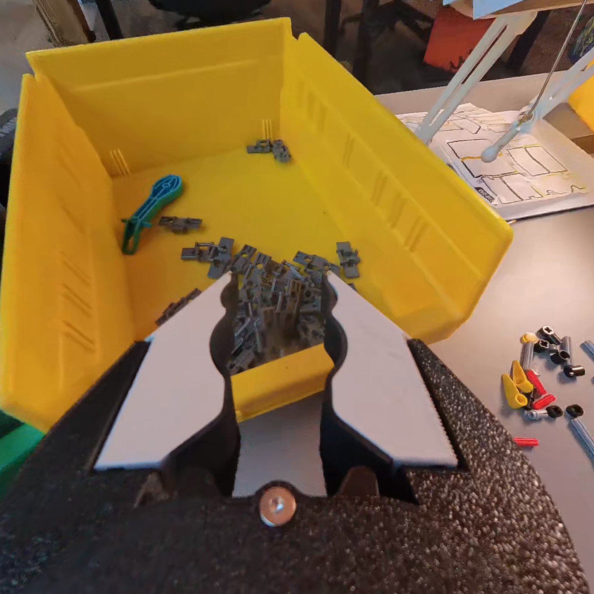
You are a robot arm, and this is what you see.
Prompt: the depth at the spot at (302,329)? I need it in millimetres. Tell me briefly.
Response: Seen from the camera, the spot at (302,329) lies at a depth of 208 mm.

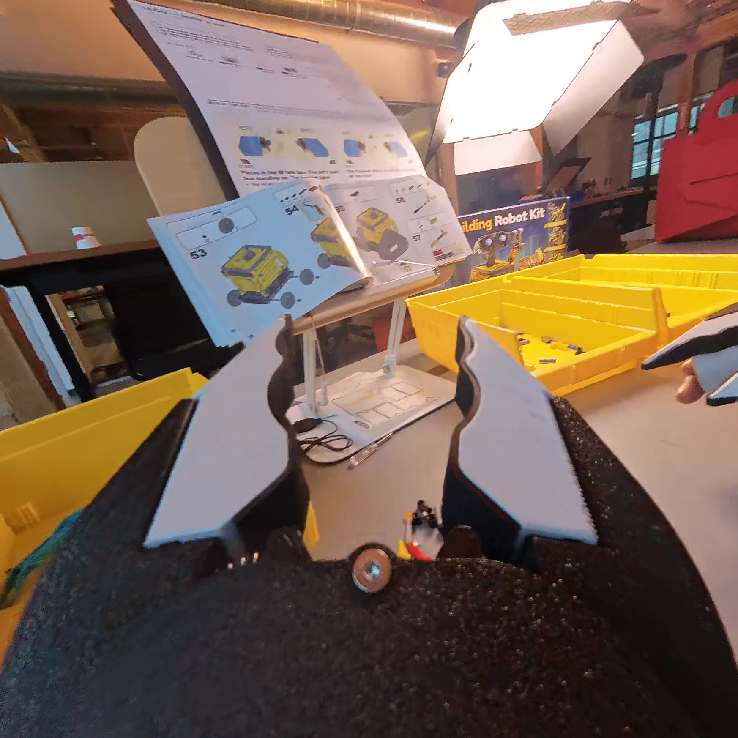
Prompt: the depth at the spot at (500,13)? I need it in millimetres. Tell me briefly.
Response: Seen from the camera, the spot at (500,13) lies at a depth of 415 mm.

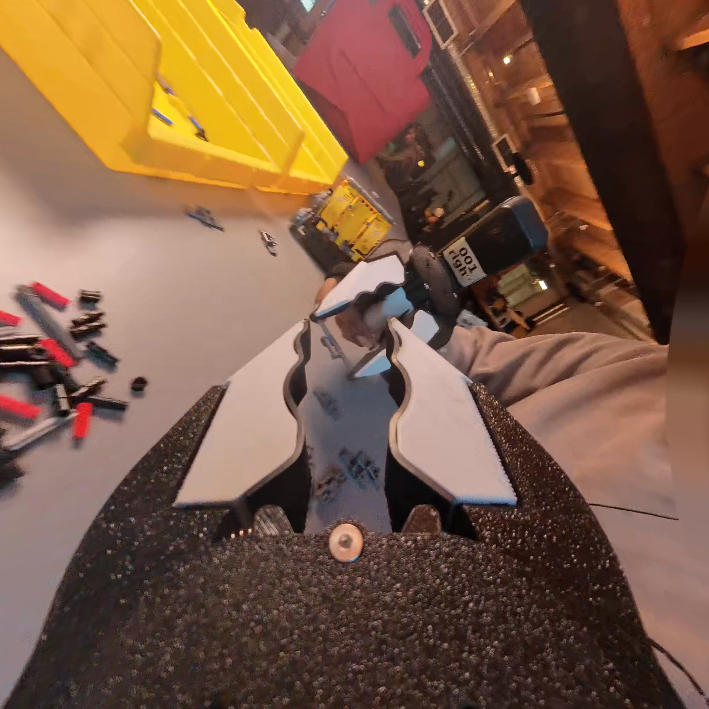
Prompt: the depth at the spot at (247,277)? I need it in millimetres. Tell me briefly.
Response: Seen from the camera, the spot at (247,277) lies at a depth of 296 mm.

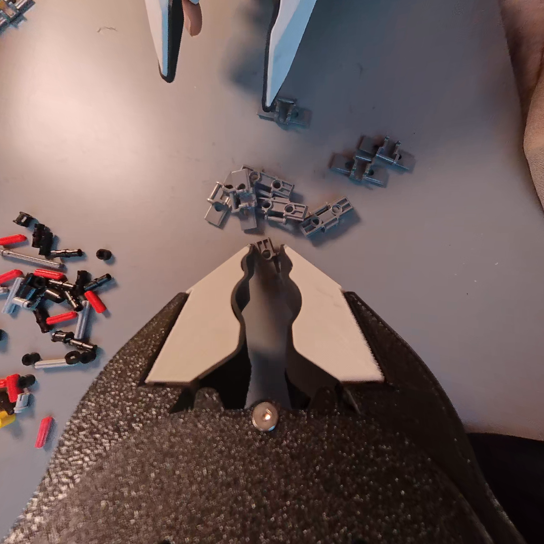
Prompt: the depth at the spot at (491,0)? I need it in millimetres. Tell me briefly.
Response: Seen from the camera, the spot at (491,0) lies at a depth of 176 mm.

